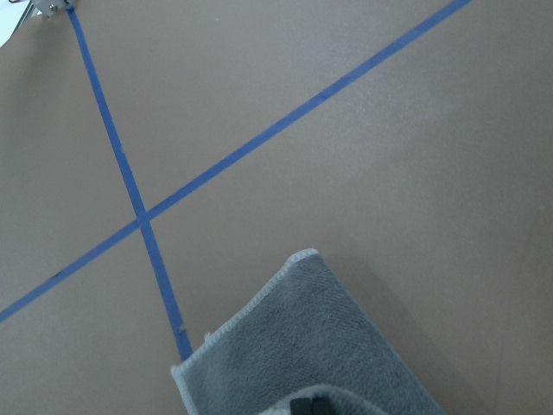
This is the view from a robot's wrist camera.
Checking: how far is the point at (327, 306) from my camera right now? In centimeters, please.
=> around 25.1 centimeters
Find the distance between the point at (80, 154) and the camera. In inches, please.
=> around 16.2 inches
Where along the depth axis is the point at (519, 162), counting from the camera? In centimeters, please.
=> around 25.2 centimeters
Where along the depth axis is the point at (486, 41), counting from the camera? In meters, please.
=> around 0.293 meters
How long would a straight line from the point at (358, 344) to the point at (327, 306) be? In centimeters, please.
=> around 2.9 centimeters
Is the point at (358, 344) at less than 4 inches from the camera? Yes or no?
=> no
